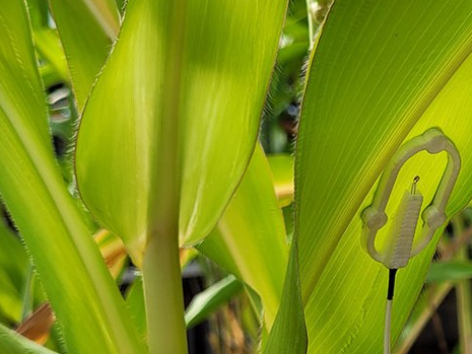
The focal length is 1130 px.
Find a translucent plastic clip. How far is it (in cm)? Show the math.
Location: (409, 203)
Opposite edges: (382, 263), (443, 133)
Span in the image = √((443 - 382)² + (263 - 133)²) = 144 px
True span ≈ 4.7 cm
Depth = focal length × true span / span in the image = 1130 × 4.7 / 144 = 36.9 cm
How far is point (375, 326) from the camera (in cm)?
38.9
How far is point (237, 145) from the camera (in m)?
0.375
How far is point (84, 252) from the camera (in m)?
0.396
